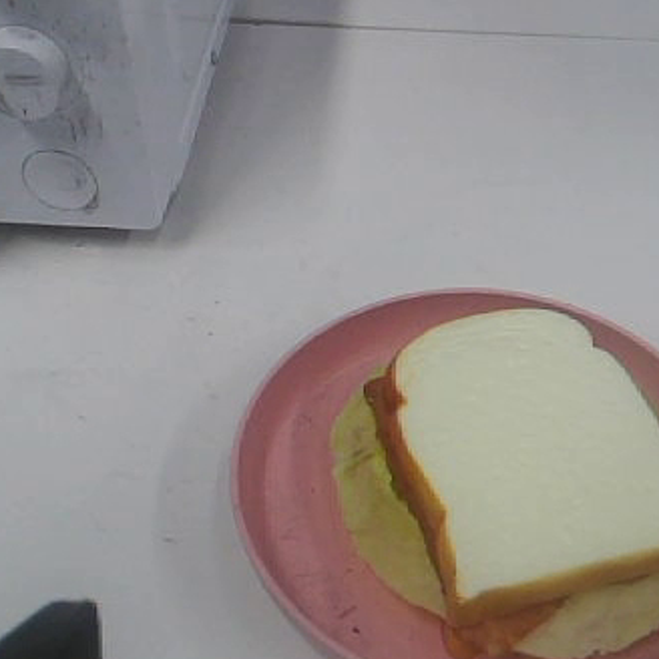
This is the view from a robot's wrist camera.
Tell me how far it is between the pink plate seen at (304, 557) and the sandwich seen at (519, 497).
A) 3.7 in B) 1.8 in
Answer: A) 3.7 in
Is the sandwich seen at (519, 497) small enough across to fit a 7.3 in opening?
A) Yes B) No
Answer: A) Yes
